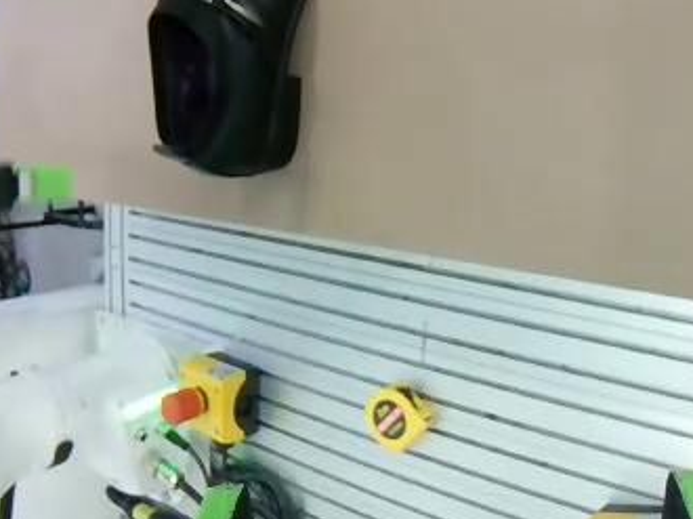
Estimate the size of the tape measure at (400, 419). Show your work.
Real span ≈ 5.6 cm
Edge pixels: (374, 393), (416, 435)
Span in the image = √((416 − 374)² + (435 − 393)²) = 59 px
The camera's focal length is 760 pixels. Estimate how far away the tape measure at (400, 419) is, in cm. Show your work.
Distance from the camera = focal length × real span ÷ span in the image = 760 × 5.6 ÷ 59 = 72.1 cm
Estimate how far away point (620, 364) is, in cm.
59.5
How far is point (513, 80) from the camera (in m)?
0.459
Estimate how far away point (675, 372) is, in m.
0.571
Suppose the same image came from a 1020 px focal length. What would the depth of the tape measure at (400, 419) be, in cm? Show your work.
Distance from the camera = focal length × real span ÷ span in the image = 1020 × 5.6 ÷ 59 = 96.8 cm
